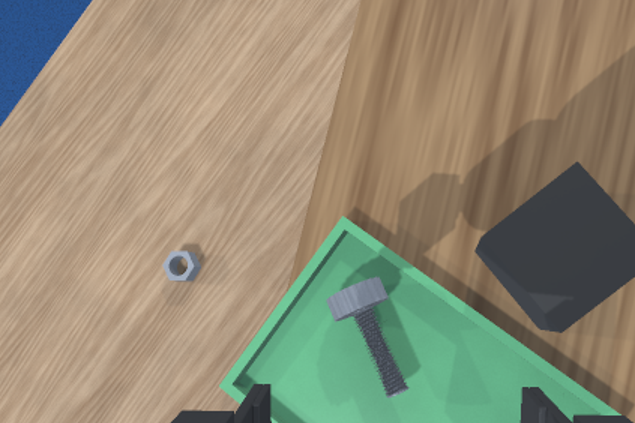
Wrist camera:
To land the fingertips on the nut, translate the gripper 12 cm left, 3 cm up and 12 cm forward.
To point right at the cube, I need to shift 7 cm right and 5 cm up.
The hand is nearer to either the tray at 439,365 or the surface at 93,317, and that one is the tray.
